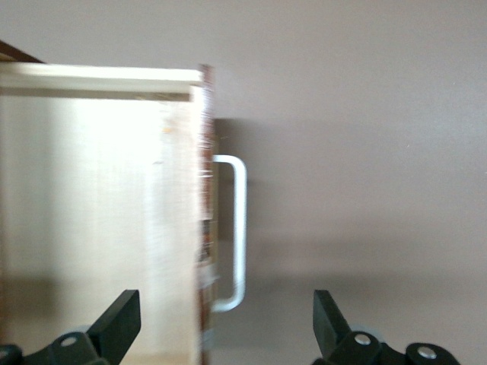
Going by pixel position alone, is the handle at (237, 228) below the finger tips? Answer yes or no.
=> No.
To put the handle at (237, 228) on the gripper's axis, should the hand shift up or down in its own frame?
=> Down.
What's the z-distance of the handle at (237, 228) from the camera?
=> Around 45.0 cm.
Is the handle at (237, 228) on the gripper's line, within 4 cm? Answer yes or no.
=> yes
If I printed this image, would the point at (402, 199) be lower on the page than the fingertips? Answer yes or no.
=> No.
